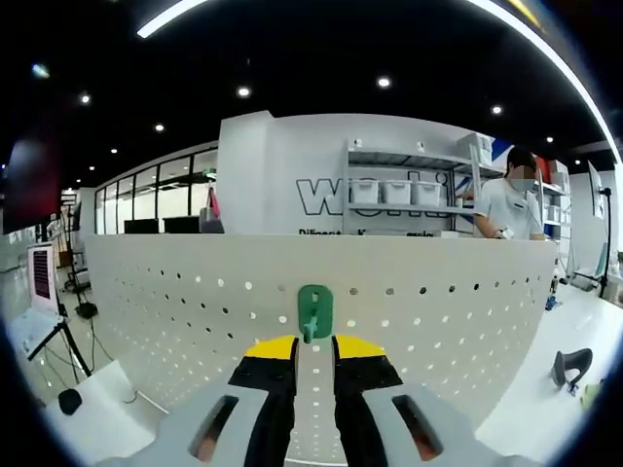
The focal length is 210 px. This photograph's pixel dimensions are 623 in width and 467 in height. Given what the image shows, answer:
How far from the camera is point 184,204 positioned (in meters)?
3.316

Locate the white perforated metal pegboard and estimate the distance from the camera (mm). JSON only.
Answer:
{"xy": [409, 321], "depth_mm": 136}

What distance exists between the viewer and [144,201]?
344.1 cm

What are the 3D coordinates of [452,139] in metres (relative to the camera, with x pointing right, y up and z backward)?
(1.974, 1.457, -2.208)

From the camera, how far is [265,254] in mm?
143

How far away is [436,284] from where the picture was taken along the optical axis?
13.0 centimetres

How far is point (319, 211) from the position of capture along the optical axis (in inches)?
100.92

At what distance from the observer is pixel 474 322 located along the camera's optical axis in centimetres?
12.8

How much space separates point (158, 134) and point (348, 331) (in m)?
4.433

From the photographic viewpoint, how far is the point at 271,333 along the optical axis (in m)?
0.152

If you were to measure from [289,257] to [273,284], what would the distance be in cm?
2.5

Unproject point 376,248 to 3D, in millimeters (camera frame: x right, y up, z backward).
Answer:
(41, -5, -133)

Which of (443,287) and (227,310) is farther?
(227,310)

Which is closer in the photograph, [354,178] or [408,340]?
[408,340]

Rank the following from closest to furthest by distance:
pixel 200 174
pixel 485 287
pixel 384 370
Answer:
pixel 384 370 < pixel 485 287 < pixel 200 174

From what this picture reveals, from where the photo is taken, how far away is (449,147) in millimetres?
2229

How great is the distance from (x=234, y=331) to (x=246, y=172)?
2557mm

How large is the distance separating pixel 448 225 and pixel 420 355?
280.6 cm
